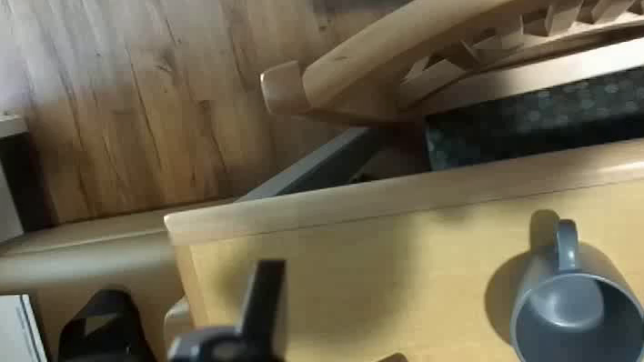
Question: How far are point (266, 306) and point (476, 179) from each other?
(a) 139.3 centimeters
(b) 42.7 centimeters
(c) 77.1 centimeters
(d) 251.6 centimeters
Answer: b

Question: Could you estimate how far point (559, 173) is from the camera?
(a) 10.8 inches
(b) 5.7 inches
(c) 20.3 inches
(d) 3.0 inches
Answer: c

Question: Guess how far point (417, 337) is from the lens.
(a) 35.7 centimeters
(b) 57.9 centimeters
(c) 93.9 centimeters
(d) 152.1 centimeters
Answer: b

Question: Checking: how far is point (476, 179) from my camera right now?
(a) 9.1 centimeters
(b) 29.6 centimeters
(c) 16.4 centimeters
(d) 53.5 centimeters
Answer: d

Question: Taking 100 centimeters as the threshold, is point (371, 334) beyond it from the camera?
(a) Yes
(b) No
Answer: b

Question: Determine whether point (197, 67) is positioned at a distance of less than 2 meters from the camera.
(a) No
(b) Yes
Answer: b

